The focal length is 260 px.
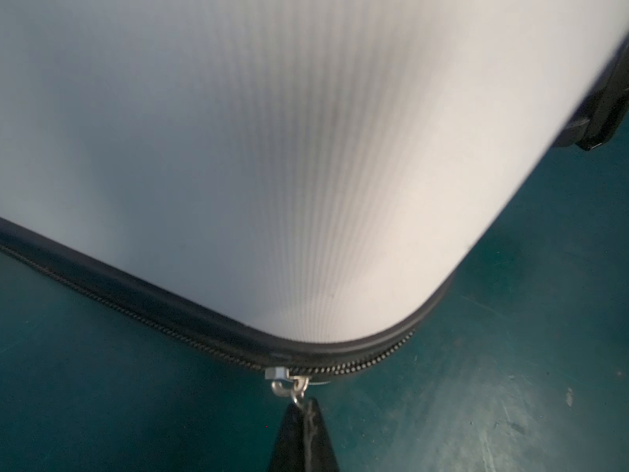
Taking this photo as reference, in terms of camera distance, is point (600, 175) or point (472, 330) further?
point (600, 175)

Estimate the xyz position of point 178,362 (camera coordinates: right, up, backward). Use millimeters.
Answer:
(-97, -84, -179)

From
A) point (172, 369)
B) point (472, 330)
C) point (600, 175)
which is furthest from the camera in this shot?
point (600, 175)

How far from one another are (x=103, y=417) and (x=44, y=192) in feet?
0.525

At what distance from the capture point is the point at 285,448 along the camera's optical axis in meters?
0.066

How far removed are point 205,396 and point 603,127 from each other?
0.986 feet

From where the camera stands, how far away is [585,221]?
0.259 metres

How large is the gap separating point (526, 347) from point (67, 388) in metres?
0.325

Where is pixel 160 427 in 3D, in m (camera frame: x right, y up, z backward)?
(-0.099, -0.115, -0.159)

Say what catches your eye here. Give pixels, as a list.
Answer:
- zipper (133, 315)
- metal slider (279, 374)

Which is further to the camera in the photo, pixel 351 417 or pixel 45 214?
pixel 351 417

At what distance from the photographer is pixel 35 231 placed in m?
0.093

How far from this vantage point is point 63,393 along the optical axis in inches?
6.53

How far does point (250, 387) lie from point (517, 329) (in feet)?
0.658

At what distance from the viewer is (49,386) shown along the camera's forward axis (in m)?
0.168

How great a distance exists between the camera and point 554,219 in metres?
0.258

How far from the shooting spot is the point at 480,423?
6.67 inches

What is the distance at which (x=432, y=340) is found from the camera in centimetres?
19.5
